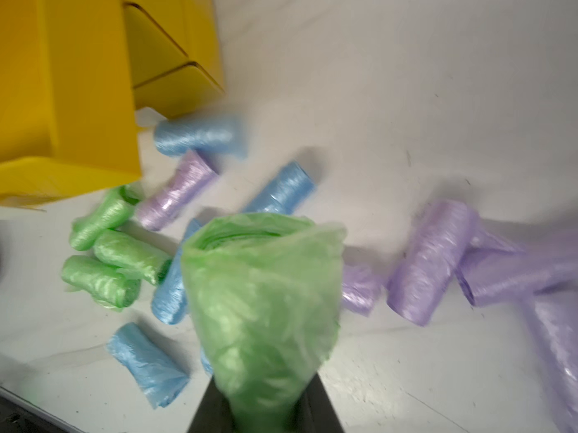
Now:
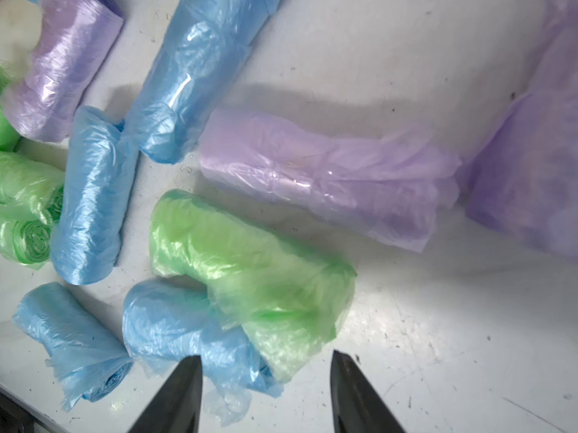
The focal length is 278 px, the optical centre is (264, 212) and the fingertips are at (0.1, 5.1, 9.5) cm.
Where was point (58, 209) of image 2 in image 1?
[162, 275]
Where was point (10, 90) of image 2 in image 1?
[145, 202]
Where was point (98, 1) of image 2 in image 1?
[209, 168]
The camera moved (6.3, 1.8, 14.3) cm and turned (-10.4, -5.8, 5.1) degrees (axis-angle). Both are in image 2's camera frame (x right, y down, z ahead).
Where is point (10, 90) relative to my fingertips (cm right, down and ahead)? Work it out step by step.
Same point in image 1: (145, 202)
Lens distortion: small
Without the rotation = (145, 202) rotated by (10.4, 5.8, -5.1) degrees = (172, 161)
Disparity in x = 172 - 10 = 162 px
Pixels from centre = 172 - 264 = -92 px
Depth = (focal length · move right - pixels from centre · move ahead) / disparity = (278 · 6.3 - (-92) · 14.3) / 162 = (1751.4 - (-1315.6)) / 162 = 3067 / 162 = 18.9 cm
Right of the camera ≈ -17.4 cm
Down from the camera ≈ -7.8 cm
From the fingertips = (right, down, depth) - fingertips = (-17.4, -7.8, 18.9) - (0.1, 5.1, 9.5) = (-17.5, -12.9, 9.4) cm
Would closing now pinch that exact spot? no
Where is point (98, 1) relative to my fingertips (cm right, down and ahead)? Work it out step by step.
Same point in image 1: (209, 168)
Lens distortion: small
Without the rotation = (209, 168) rotated by (10.4, 5.8, -5.1) degrees = (230, 119)
Disparity in x = 230 - 98 = 132 px
Pixels from centre = 230 - 264 = -34 px
Depth = (focal length · move right - pixels from centre · move ahead) / disparity = (278 · 6.3 - (-34) · 14.3) / 132 = (1751.4 - (-486.2)) / 132 = 2237.6 / 132 = 17.0 cm
Right of the camera ≈ -10.2 cm
Down from the camera ≈ -12.1 cm
From the fingertips = (right, down, depth) - fingertips = (-10.2, -12.1, 17.0) - (0.1, 5.1, 9.5) = (-10.3, -17.2, 7.5) cm
Would closing now pinch that exact spot? no
